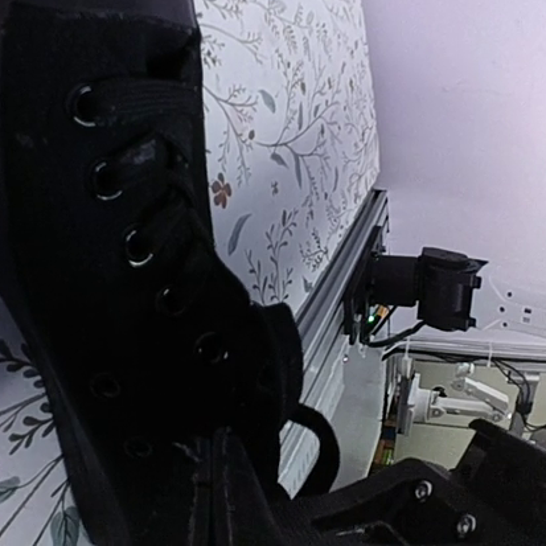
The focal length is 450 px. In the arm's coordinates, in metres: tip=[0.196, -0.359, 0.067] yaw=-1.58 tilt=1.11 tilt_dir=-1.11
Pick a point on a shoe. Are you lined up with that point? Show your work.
Shoe: pixel (69, 132)
Spot straight below the gripper: (141, 429)
Error right in the picture ≈ -0.019 m
Error up in the picture ≈ 0.070 m
Picture right, in the arm's axes = (cos(yaw), sin(yaw)) = (cos(-1.58), sin(-1.58)) = (-0.009, -1.000)
Picture up, in the arm's axes = (-sin(yaw), cos(yaw)) = (1.000, -0.009)
Move = error right × picture right + error up × picture up = -0.019 × (-0.009, -1.000) + 0.070 × (1.000, -0.009) = (0.070, 0.018) m
New position = tip + move = (0.196, -0.359) + (0.070, 0.018) = (0.266, -0.341) m
Distance to move = √(0.070² + 0.018²) = 0.072 m
Lined up (within 0.02 m)? 0.072 ≥ 0.02, so no
